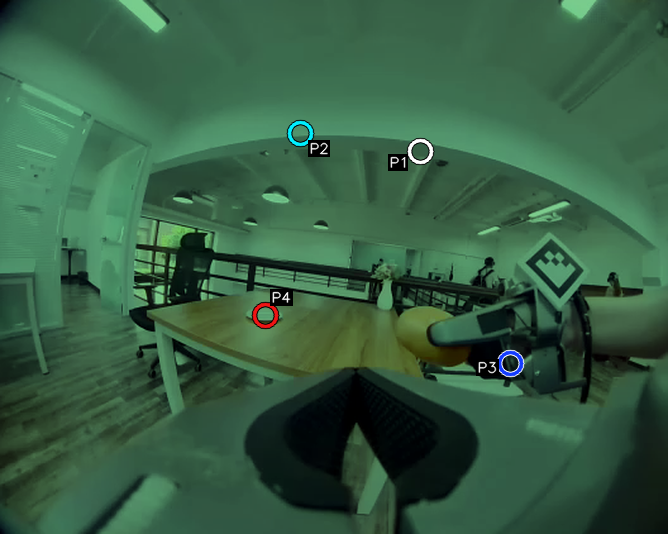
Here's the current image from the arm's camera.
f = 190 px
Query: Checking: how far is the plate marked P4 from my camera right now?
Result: 0.79 m
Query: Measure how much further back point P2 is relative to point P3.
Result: 1.41 m
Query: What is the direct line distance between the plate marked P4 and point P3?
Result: 0.82 m
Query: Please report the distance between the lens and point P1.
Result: 1.45 m
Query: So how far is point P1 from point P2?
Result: 1.11 m
